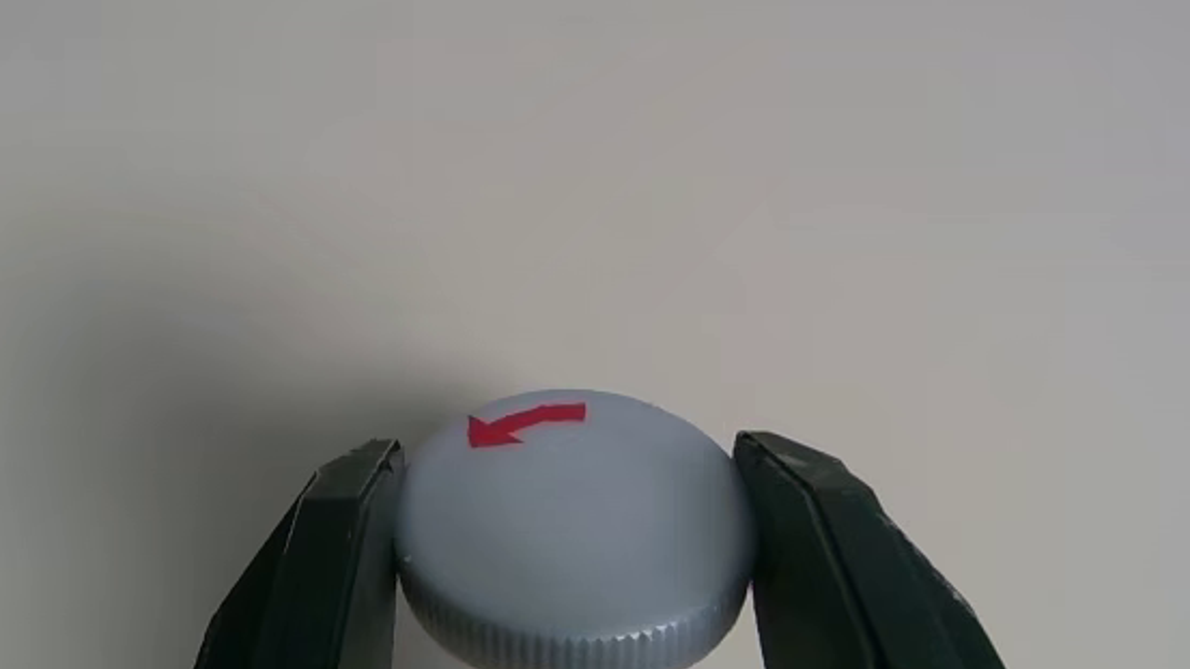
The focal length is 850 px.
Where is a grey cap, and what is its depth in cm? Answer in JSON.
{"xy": [577, 530], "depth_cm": 10.8}
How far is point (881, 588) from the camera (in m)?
0.085
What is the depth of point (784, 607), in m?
0.101
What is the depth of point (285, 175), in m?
0.233
